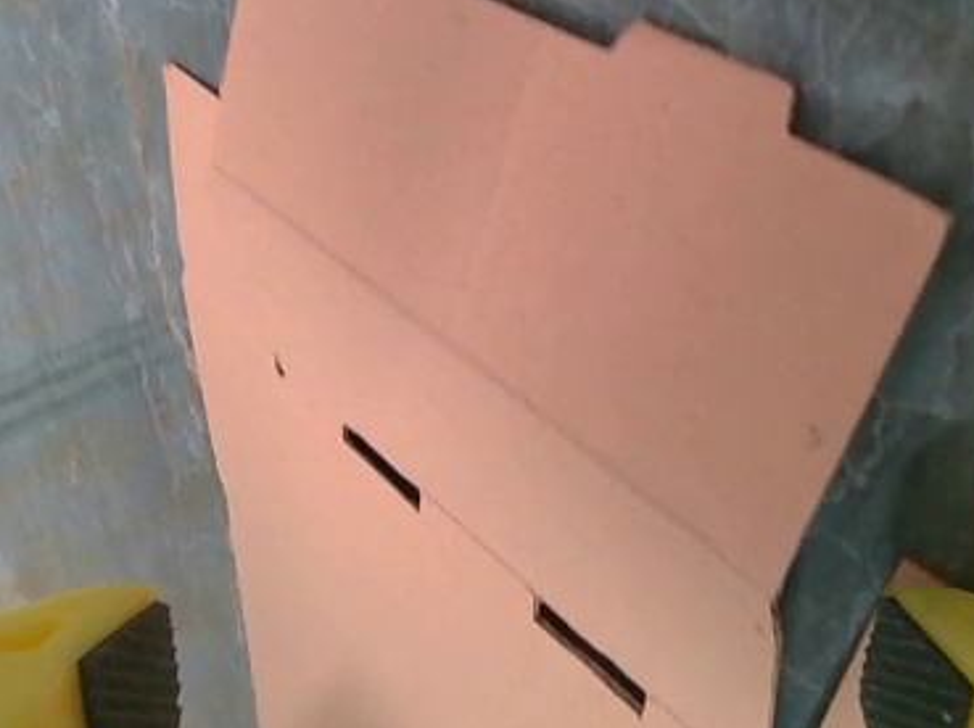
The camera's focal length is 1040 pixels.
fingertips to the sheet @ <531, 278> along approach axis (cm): 3.7
